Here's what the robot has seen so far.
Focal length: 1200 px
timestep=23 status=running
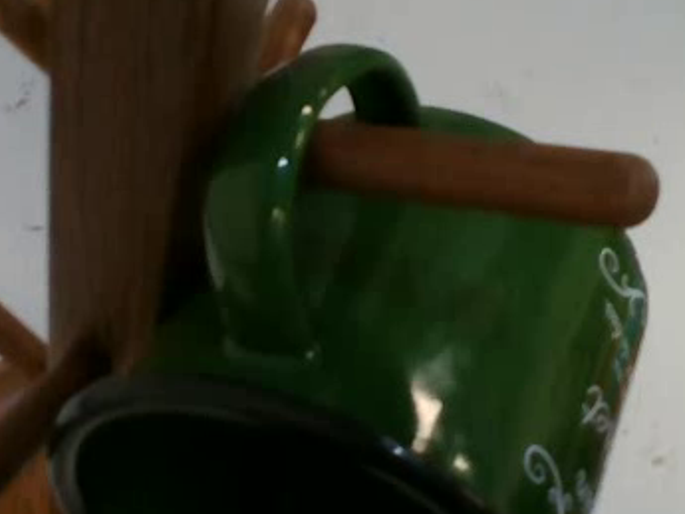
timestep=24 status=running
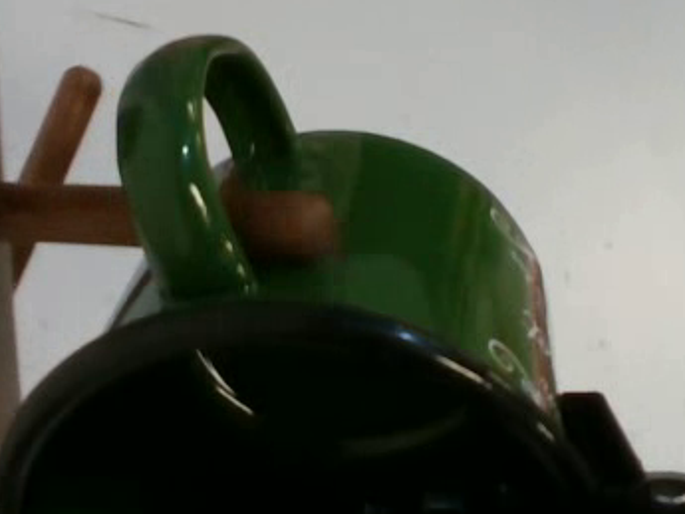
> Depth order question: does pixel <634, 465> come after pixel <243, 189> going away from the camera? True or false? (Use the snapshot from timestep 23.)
true
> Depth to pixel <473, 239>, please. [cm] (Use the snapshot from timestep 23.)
18.7
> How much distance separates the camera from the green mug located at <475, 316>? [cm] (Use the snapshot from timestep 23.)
18.0
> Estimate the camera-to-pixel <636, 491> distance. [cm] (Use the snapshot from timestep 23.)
46.4
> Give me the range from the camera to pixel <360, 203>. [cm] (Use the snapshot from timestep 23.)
18.5
